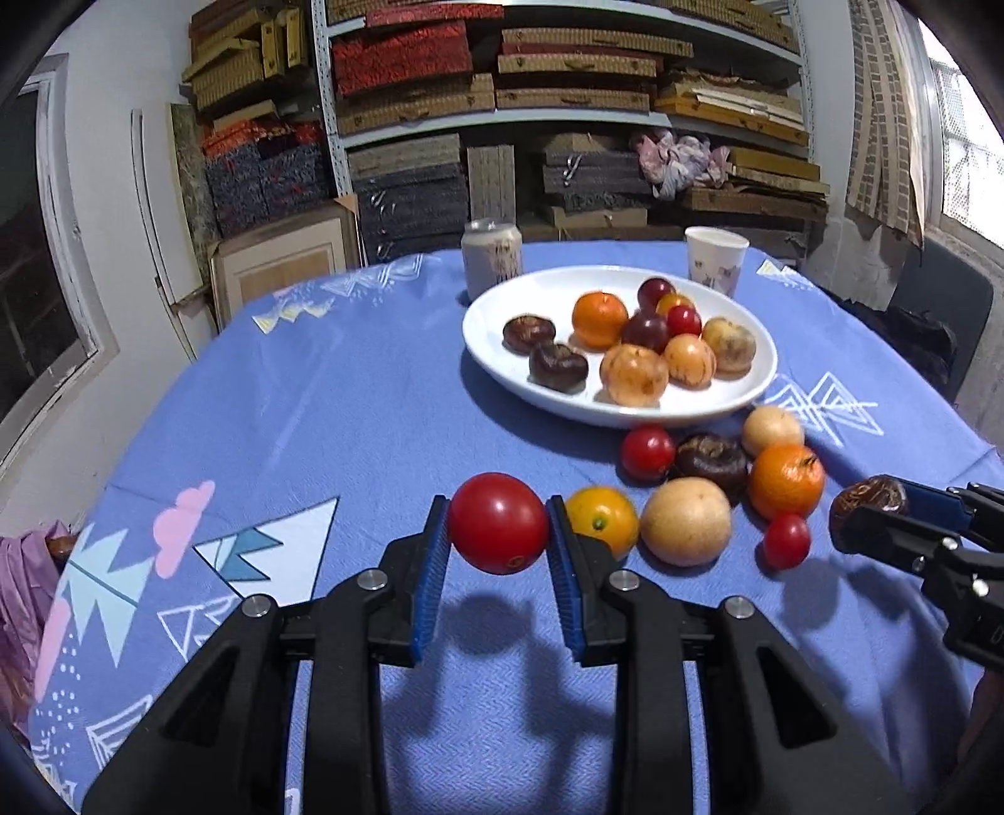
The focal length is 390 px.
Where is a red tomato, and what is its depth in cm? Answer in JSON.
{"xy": [499, 524], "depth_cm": 10.0}
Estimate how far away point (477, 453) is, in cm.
23.3
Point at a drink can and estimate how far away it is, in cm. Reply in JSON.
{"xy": [491, 257], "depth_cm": 36.7}
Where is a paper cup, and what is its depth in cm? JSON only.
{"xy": [716, 261], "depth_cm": 32.4}
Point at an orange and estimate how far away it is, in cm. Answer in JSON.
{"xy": [785, 480], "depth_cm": 15.1}
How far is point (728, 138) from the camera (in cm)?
98.5
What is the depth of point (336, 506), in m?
0.209
